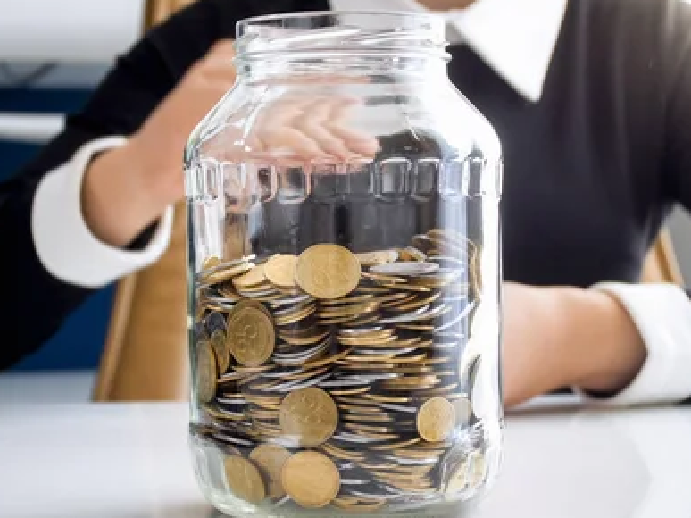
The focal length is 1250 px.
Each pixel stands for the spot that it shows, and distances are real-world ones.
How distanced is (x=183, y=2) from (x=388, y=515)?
881mm

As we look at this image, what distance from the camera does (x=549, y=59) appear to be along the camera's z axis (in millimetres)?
1018

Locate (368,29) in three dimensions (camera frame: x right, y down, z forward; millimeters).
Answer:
(6, -64, 353)

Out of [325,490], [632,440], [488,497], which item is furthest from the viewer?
[632,440]

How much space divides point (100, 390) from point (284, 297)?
0.78 metres

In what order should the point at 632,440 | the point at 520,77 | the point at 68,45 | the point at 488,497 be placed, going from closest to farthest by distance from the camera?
the point at 488,497, the point at 632,440, the point at 520,77, the point at 68,45

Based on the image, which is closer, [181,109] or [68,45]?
[181,109]

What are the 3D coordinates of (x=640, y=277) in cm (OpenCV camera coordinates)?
(24, 2, 104)

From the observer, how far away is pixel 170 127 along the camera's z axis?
0.75 m

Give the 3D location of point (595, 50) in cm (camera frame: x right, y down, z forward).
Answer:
(21, -17, 104)

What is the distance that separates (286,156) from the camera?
35 centimetres

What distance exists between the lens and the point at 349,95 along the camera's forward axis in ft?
1.19

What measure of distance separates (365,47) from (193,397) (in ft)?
0.37

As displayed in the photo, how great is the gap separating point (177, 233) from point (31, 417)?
0.47m

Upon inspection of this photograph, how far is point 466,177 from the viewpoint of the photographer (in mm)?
368

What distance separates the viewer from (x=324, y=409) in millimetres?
325

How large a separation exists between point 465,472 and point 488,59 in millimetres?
669

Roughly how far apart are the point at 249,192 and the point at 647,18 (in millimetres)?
772

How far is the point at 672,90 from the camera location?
1030mm

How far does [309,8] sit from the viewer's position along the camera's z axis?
1037 mm

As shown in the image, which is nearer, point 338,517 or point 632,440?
point 338,517

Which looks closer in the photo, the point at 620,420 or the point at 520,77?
the point at 620,420

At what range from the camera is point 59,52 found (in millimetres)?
1185
